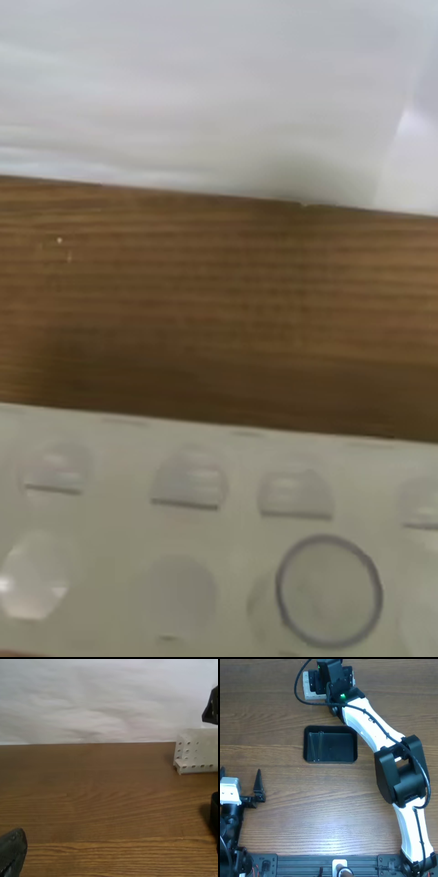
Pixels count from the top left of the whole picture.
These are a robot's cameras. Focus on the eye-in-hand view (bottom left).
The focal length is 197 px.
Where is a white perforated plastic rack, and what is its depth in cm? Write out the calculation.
Location: (214, 750)
Endpoints: (215, 728), (217, 771)
Apparent size = √((217 - 215)² + (771 - 728)²) = 43 px
Real size ≈ 10.3 cm
Distance from the camera = focal length × real size / apparent size = 197 × 10.3 / 43 = 47.2 cm
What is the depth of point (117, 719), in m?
0.59
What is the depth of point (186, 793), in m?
0.41
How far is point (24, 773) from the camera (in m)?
0.48
